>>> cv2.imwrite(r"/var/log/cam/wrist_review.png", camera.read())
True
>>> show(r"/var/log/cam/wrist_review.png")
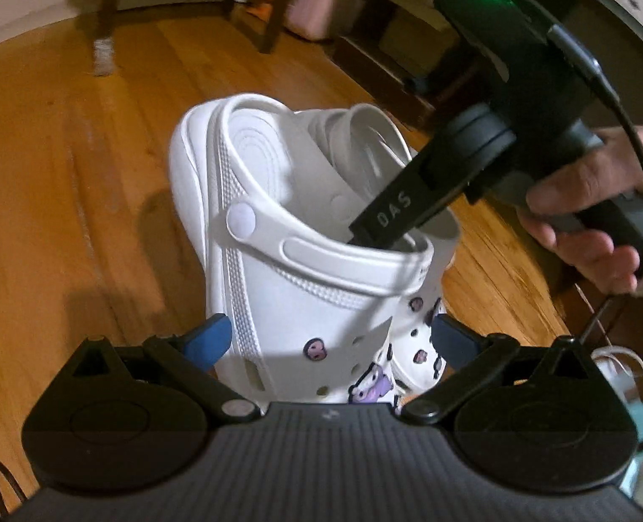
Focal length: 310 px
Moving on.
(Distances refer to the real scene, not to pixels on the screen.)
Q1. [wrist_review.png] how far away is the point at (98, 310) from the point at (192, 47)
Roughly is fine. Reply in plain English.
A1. approx 663mm

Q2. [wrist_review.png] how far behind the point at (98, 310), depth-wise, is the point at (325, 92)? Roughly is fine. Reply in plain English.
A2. by 385mm

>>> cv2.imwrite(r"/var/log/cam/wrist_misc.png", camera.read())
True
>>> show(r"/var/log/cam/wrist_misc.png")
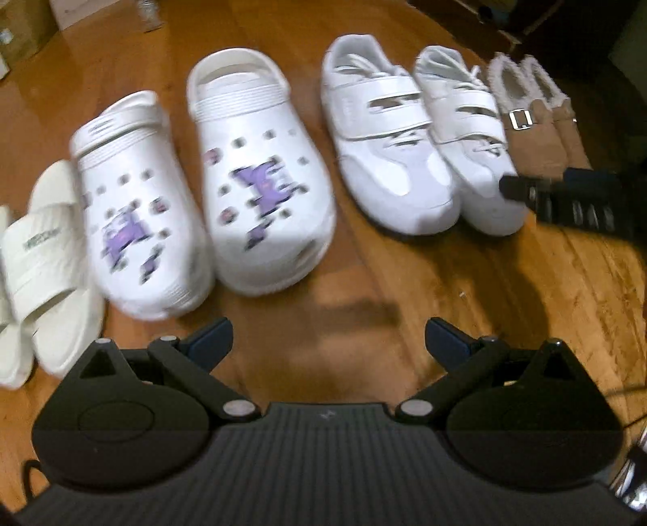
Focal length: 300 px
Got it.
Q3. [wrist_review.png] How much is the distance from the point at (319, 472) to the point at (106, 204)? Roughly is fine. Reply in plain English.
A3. About 419mm apart.

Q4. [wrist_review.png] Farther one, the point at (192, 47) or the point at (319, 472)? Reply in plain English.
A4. I think the point at (192, 47).

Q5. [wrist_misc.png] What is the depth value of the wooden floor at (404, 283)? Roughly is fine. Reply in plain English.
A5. Looks like 277mm.

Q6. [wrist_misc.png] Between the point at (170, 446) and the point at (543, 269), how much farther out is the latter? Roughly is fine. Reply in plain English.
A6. by 255mm

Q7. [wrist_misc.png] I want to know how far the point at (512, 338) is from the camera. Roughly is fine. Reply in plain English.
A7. About 262mm.

